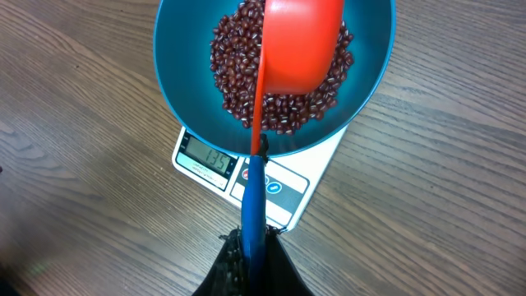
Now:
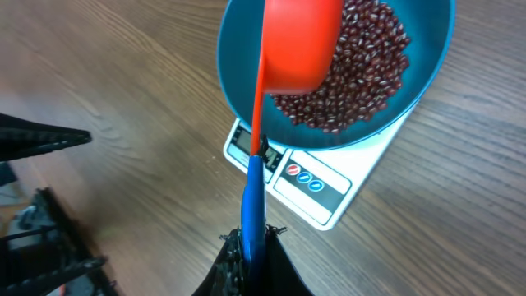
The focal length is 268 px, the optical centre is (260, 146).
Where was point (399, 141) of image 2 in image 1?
[350, 135]
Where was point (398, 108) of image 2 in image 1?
[348, 105]
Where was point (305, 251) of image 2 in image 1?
hidden
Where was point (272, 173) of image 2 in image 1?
[227, 179]
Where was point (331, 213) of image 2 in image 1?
[292, 213]
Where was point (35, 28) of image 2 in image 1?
out of view
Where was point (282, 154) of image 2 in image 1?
[236, 159]
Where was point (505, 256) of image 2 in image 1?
[445, 230]
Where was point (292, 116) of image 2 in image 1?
[244, 119]
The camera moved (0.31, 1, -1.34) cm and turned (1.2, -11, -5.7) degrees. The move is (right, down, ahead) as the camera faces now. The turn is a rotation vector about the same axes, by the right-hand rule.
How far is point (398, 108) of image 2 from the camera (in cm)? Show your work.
In image 1: (348, 105)
Lens distortion: small
With the camera's turn undone = (348, 105) rotated by (-1.2, 11, 5.7) degrees = (413, 120)
Disparity in x = 413 - 398 = 15 px
Pixels from centre = 413 - 260 = 153 px
Depth = (focal length * move right - pixels from centre * move ahead) / disparity = (268 * 0.31 - 153 * (-1.34)) / 15 = (83.08 - (-205.02)) / 15 = 288.1 / 15 = 19.2 cm
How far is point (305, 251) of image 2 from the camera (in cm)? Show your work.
In image 1: hidden, so can't triangulate
Estimated depth ~ 28.6 cm
